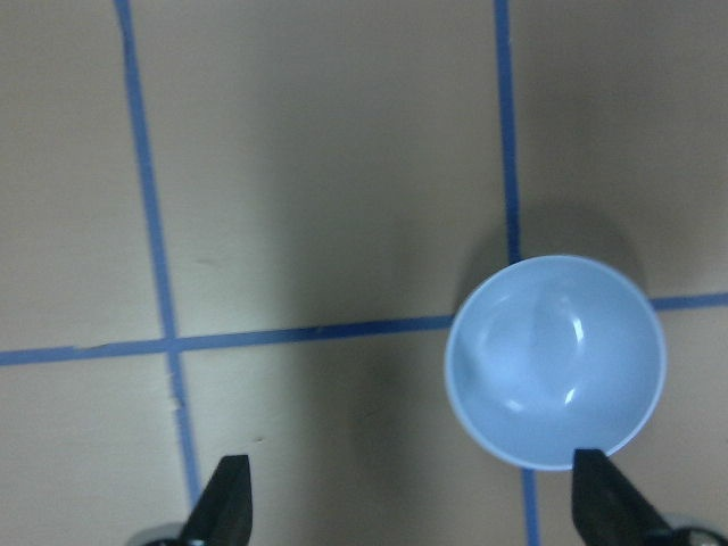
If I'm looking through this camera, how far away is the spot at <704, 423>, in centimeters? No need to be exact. 40 cm
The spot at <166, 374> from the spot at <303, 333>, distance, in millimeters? 101 mm
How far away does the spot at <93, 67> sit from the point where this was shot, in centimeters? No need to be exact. 34 cm
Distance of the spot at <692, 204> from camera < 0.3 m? no
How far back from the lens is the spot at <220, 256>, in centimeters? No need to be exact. 36 cm
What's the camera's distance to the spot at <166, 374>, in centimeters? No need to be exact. 37 cm
